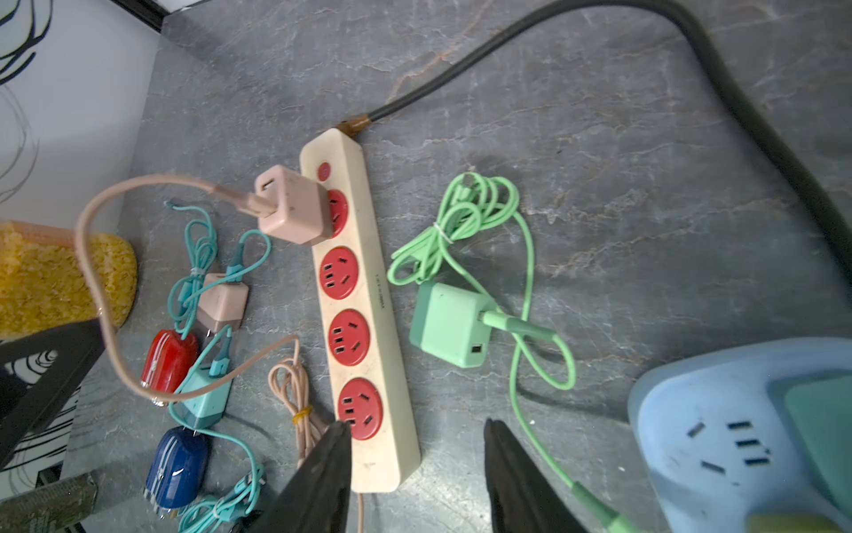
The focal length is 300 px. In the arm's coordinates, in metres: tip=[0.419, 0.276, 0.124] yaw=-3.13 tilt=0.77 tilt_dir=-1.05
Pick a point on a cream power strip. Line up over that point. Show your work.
Cream power strip: at (365, 356)
Spot straight below the gripper: (491, 380)
Error right in the image ≈ -0.080 m
Error up in the image ≈ 0.013 m
Image right, in the arm's axes = (cos(yaw), sin(yaw)) = (cos(-3.13), sin(-3.13)) = (-1.000, -0.012)
Image up, in the arm's axes = (-sin(yaw), cos(yaw)) = (0.012, -1.000)
Move = error right · image right + error up · image up = -0.080 · (-1.000, -0.012) + 0.013 · (0.012, -1.000) = (0.080, -0.012) m
New position = tip + move = (0.419, 0.276) + (0.080, -0.012) = (0.499, 0.264) m
Distance to move = √(0.080² + (-0.012)²) = 0.081 m
Already lined up (within 0.02 m)? 0.081 ≥ 0.02, so no
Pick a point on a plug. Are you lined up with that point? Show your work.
Plug: at (300, 220)
Spot straight below the gripper: (491, 380)
Error right in the image ≈ -0.108 m
Error up in the image ≈ 0.094 m
Image right, in the arm's axes = (cos(yaw), sin(yaw)) = (cos(-3.13), sin(-3.13)) = (-1.000, -0.012)
Image up, in the arm's axes = (-sin(yaw), cos(yaw)) = (0.012, -1.000)
Move = error right · image right + error up · image up = -0.108 · (-1.000, -0.012) + 0.094 · (0.012, -1.000) = (0.109, -0.093) m
New position = tip + move = (0.419, 0.276) + (0.109, -0.093) = (0.528, 0.183) m
Distance to move = √(0.109² + (-0.093)²) = 0.143 m
Lined up (within 0.02 m)? 0.143 ≥ 0.02, so no
